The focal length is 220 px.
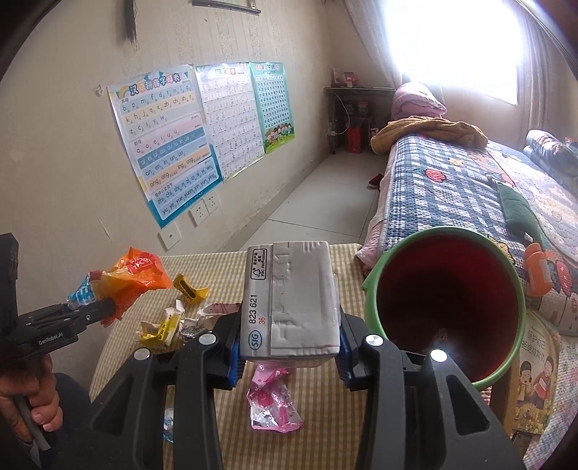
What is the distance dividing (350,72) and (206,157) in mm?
2081

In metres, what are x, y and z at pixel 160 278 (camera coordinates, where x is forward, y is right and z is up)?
(0.200, -0.132, -0.036)

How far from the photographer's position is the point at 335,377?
26.8 cm

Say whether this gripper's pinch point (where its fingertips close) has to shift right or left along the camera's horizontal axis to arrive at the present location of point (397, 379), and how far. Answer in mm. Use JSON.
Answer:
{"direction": "right", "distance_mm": 32}

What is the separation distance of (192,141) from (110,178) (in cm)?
38.4

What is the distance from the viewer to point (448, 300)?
336 mm

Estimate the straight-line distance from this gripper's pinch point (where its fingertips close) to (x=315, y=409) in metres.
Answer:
0.216

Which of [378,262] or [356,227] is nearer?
[378,262]

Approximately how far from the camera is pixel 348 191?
1554 mm

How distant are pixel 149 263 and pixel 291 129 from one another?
1508 mm

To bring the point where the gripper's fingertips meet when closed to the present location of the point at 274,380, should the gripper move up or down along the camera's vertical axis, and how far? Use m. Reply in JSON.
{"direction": "down", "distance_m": 0.142}

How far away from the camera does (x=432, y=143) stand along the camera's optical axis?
89.9cm

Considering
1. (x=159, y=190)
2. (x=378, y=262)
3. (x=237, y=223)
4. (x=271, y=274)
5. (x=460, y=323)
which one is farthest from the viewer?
(x=237, y=223)

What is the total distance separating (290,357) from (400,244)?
27.3 centimetres

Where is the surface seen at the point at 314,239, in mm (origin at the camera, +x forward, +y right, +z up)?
(1200, 136, 22)

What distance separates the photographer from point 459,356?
0.281 meters

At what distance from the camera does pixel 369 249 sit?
0.409 metres

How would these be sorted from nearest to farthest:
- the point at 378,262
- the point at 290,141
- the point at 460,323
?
the point at 378,262 < the point at 460,323 < the point at 290,141

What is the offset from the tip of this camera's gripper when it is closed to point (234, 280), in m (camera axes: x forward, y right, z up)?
(0.312, -0.114, -0.039)

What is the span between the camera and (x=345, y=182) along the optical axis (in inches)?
65.54

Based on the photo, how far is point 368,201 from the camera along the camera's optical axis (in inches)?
55.69

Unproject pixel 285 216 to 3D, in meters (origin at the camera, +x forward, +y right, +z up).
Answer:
(1.407, -0.022, 0.176)

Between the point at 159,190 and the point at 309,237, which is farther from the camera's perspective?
the point at 309,237

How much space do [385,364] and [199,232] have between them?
996 mm

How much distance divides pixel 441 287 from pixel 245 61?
4.212 feet

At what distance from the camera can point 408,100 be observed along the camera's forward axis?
1.378 meters
